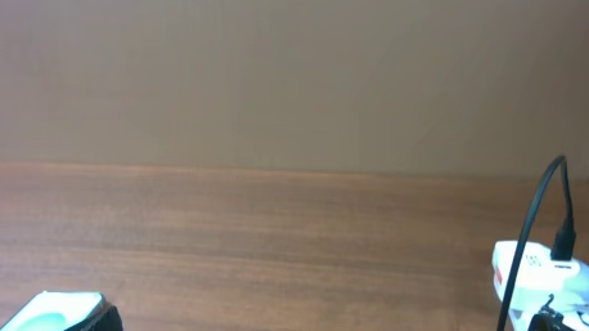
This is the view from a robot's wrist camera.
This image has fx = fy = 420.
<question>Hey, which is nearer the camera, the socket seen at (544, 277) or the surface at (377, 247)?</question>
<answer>the socket seen at (544, 277)</answer>
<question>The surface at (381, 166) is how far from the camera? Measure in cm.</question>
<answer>about 63.9 cm</answer>
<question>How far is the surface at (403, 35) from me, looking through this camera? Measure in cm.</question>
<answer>about 55.8 cm</answer>
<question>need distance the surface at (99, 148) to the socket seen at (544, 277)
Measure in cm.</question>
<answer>about 67.2 cm</answer>
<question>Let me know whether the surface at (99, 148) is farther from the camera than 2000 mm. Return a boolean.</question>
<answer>false</answer>
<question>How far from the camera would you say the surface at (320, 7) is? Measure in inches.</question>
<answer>about 22.2 in</answer>
